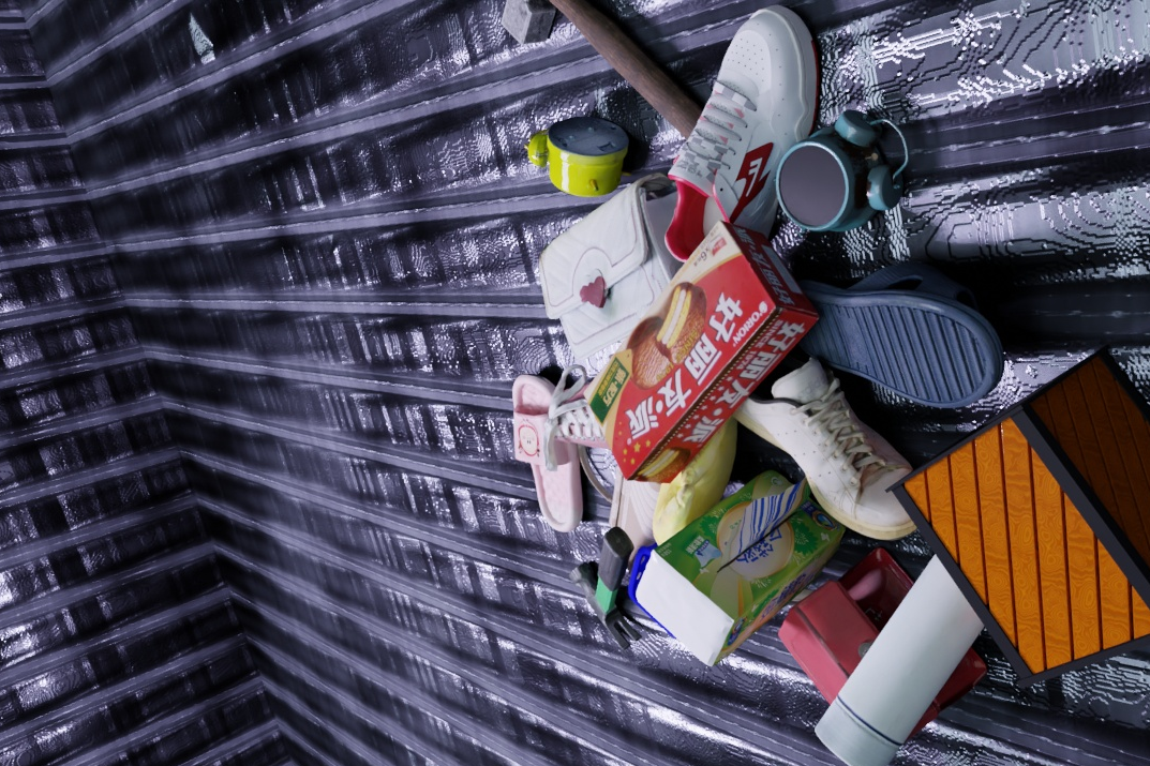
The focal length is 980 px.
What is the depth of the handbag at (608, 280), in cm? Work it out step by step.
Edge pixels: (542, 296), (677, 197)
Real size parallel to the image plane ≈ 17.3 cm
Apparent size = √((677 − 542)² + (296 − 197)²) = 167 px
Depth = focal length × real size / apparent size = 980 × 17.3 / 167 = 101.5 cm
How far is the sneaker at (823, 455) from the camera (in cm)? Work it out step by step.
Edge pixels: (772, 384), (914, 530)
Real size parallel to the image plane ≈ 18.2 cm
Apparent size = √((914 − 772)² + (530 − 384)²) = 204 px
Depth = focal length × real size / apparent size = 980 × 18.2 / 204 = 87.4 cm
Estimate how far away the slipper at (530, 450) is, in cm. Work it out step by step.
Edge pixels: (519, 375), (573, 531)
Real size parallel to the image plane ≈ 21.3 cm
Apparent size = √((573 − 519)² + (531 − 375)²) = 165 px
Depth = focal length × real size / apparent size = 980 × 21.3 / 165 = 126.5 cm
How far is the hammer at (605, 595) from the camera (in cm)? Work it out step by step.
Edge pixels: (587, 561), (640, 638)
Real size parallel to the image plane ≈ 11.2 cm
Apparent size = √((640 − 587)² + (638 − 561)²) = 93 px
Depth = focal length × real size / apparent size = 980 × 11.2 / 93 = 118.0 cm
